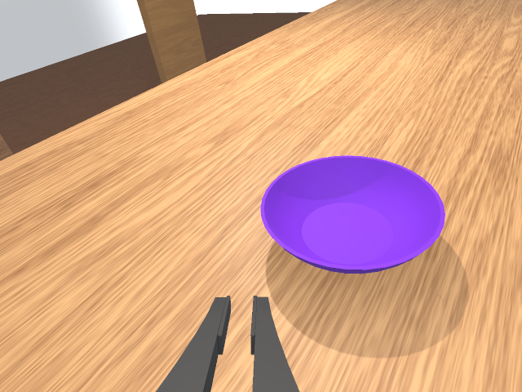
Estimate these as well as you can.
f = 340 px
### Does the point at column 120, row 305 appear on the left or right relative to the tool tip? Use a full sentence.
Relative to the gripper, the point at column 120, row 305 is on the left.

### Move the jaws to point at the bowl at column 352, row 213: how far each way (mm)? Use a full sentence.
For a straight-on approach to the bowl, shift the end effector 92 mm right and 8 mm up.

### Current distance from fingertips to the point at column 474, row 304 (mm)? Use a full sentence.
The point at column 474, row 304 lies roughly 172 mm from the fingertips.

